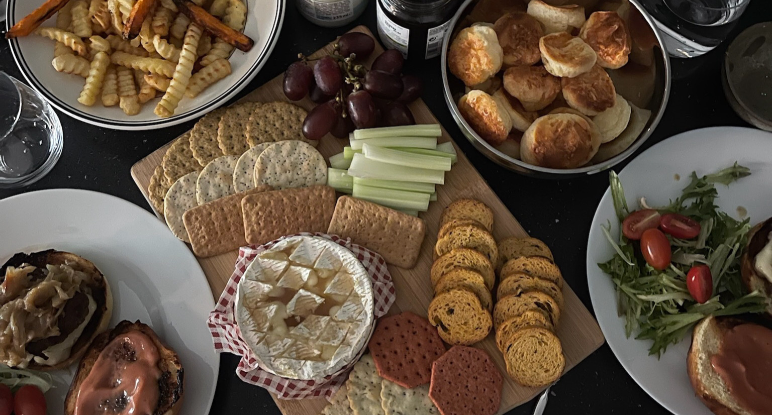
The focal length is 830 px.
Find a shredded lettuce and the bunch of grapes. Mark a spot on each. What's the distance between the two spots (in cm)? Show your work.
Shredded lettuce: at (668, 288), depth ≈ 65.1 cm
Bunch of grapes: at (352, 89), depth ≈ 67.9 cm
Gap across the image ≈ 29.7 cm
Depth gap = 67.9 − 65.1 = 2.8 cm
Straight-line distance = √(gap across the image² + depth gap²) = √(29.7² + 2.8²) = 29.8 cm
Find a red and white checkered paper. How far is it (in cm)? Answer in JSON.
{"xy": [241, 348], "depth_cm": 62.7}
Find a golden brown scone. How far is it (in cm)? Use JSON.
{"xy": [560, 142], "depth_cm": 62.0}
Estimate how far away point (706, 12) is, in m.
0.704
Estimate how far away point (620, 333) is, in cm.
64.9
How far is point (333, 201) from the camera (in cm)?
66.9
